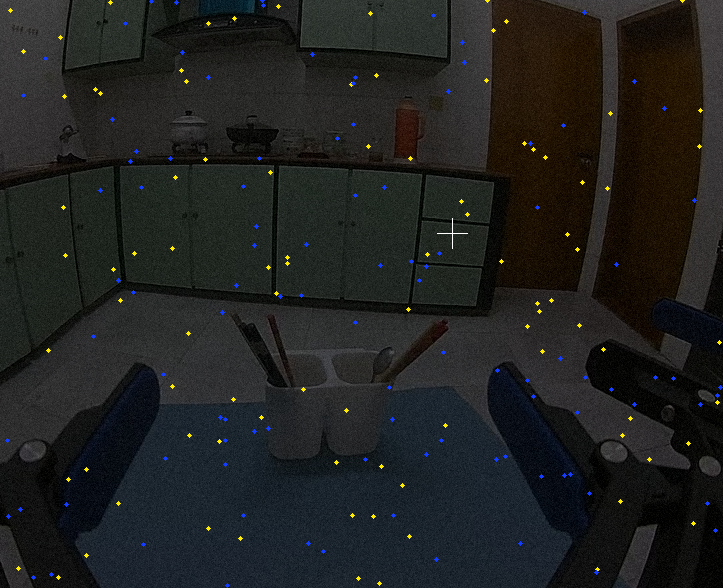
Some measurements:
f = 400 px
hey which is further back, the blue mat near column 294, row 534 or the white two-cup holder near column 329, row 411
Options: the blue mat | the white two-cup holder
the white two-cup holder

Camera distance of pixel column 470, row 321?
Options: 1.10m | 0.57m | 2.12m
2.12m

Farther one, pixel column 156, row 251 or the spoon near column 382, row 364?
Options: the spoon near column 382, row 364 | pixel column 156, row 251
pixel column 156, row 251

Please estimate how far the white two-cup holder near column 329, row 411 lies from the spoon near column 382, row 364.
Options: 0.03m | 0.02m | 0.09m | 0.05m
0.09m

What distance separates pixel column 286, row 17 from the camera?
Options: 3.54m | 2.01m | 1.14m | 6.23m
2.01m

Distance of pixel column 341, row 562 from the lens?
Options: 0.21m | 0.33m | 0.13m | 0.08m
0.33m

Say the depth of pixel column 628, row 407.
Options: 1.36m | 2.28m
1.36m

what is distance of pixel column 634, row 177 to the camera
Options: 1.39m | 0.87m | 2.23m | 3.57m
2.23m

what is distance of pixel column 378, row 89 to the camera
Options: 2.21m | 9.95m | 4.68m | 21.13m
2.21m

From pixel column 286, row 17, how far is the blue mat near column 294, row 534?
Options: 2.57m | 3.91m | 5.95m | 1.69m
2.57m

